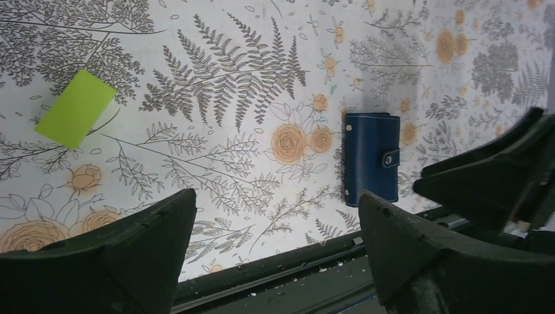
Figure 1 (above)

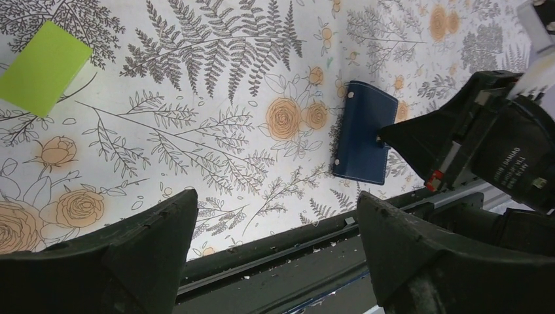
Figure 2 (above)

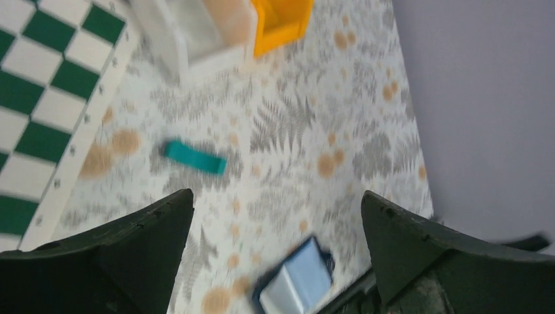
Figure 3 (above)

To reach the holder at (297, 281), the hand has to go right.
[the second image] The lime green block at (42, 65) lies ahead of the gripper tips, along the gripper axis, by 0.058 m.
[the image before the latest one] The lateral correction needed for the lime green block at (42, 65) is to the left.
